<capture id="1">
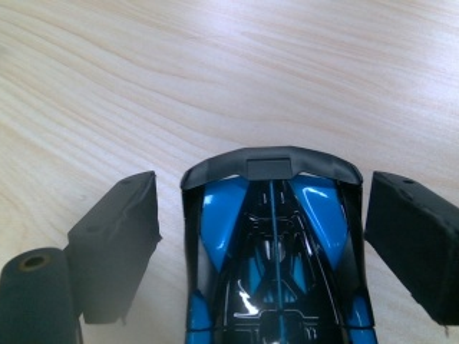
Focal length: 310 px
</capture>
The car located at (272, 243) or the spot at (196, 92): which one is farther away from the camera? Probably the spot at (196, 92).
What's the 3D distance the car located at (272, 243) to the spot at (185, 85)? roughly 13.7 cm
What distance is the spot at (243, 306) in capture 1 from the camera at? Roughly 7.8 cm.
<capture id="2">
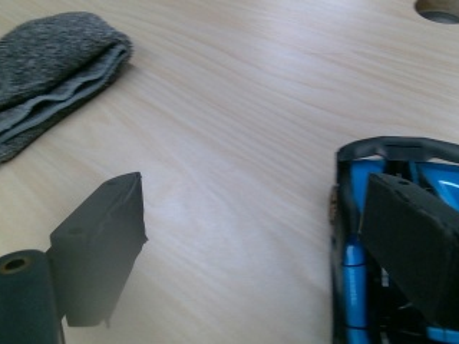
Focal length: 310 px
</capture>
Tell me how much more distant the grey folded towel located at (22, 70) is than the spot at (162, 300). Close to 6.7 cm.
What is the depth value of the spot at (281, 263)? Close to 16.2 cm.
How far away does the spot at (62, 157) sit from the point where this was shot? 21.9 cm.
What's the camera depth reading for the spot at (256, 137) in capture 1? Close to 16.8 cm.
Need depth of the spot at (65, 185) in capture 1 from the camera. Around 16.1 cm.
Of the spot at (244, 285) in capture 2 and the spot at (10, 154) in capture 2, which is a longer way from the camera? The spot at (10, 154) in capture 2 is further away.
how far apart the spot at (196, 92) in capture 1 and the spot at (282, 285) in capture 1 Somewhere around 13.7 cm.
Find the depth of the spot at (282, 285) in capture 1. Roughly 7.7 cm.
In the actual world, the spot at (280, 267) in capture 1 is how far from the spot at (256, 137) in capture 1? Looks like 10.0 cm.
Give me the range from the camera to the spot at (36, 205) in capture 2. I'd estimate 19.8 cm.
